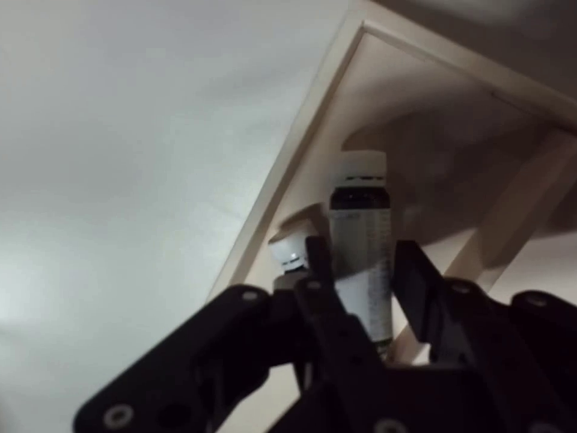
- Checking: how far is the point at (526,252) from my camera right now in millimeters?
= 183
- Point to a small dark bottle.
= (359,225)
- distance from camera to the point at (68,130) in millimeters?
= 211
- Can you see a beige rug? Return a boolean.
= false
